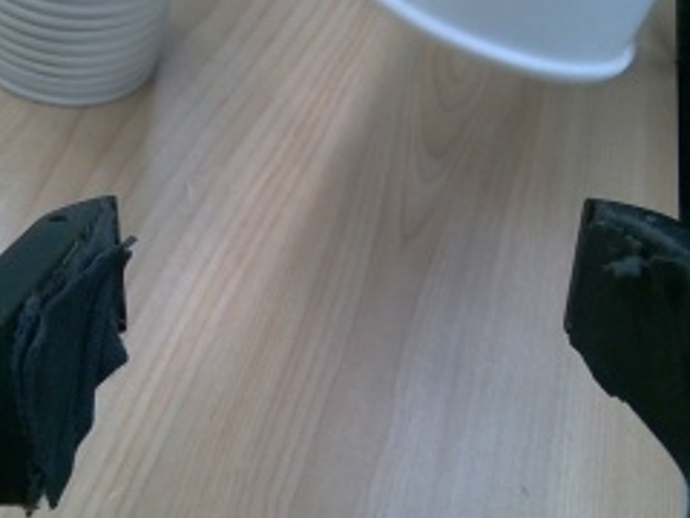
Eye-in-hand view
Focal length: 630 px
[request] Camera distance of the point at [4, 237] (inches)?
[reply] 7.1 inches
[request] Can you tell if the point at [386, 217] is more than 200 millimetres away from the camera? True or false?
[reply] true
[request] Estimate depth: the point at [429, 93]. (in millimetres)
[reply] 283 millimetres
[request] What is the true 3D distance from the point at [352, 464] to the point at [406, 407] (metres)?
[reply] 0.028 metres
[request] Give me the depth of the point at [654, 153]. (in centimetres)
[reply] 32.8 centimetres
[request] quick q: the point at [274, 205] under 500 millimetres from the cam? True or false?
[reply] true
